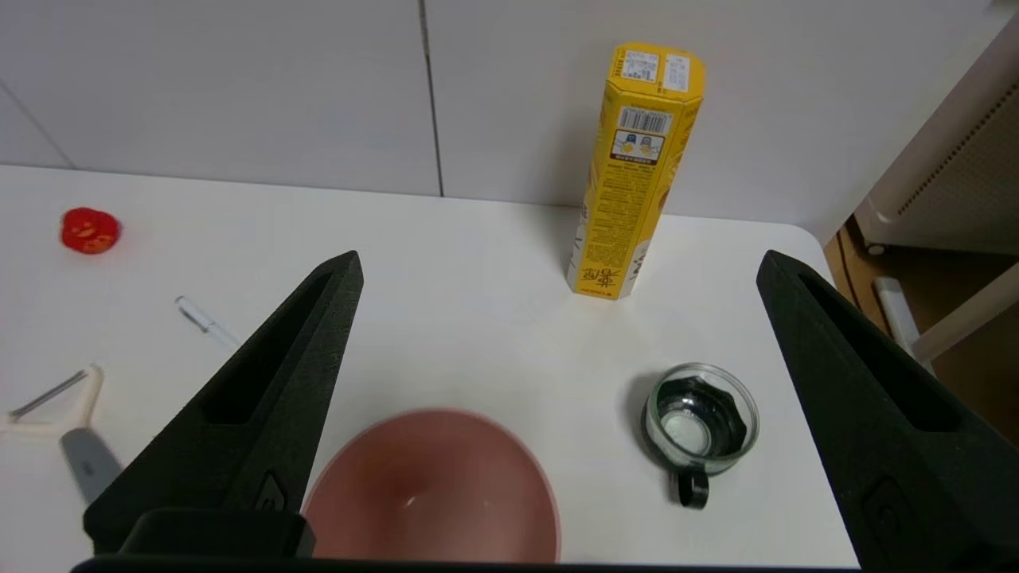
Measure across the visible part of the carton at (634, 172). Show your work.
Real span ≈ 5.9 cm
Opposite edges: (590, 163), (673, 181)
Span in the image = √((673 - 590)² + (181 - 163)²) = 85 px
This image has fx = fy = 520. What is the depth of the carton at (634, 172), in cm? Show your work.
Depth = focal length · real span / span in the image = 520 · 5.9 / 85 = 36.1 cm
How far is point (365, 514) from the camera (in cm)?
33.9
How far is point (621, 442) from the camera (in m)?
0.40
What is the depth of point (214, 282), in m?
0.48
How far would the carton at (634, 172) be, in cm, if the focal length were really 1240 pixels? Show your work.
Depth = focal length · real span / span in the image = 1240 · 5.9 / 85 = 86.1 cm
